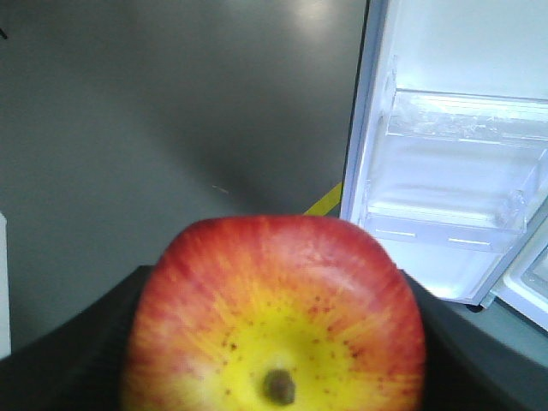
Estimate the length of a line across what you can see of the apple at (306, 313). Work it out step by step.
True size ~ 6.0 cm
Edge pixels: (135, 313), (419, 313)
Size in pixels = 419 - 135 = 284 px
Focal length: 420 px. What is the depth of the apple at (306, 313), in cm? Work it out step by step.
Distance = focal length * true size / size in pixels = 420 * 6.0 / 284 = 8.9 cm
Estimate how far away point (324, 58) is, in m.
1.922
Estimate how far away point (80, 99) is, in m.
1.804
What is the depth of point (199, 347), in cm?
8.5
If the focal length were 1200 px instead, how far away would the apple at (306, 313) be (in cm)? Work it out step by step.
Distance = focal length * true size / size in pixels = 1200 * 6.0 / 284 = 25.4 cm
